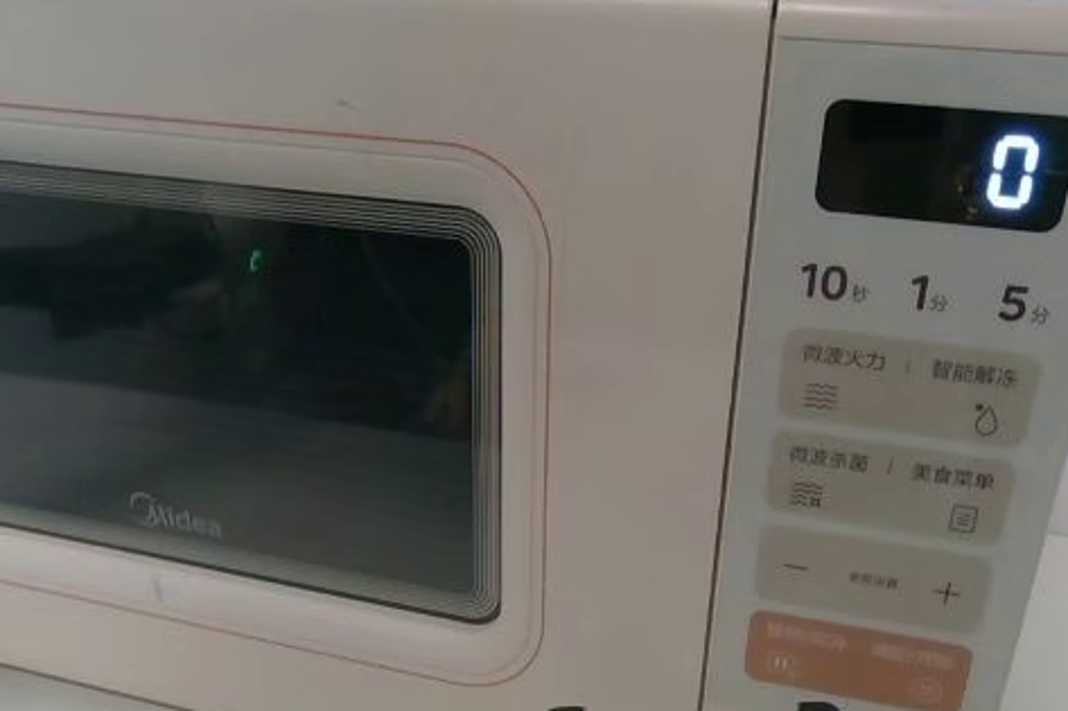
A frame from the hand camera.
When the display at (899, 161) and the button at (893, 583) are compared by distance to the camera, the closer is the display.
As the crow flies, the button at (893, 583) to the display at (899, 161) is 109 millimeters.
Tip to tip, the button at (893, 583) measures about 59 millimeters.
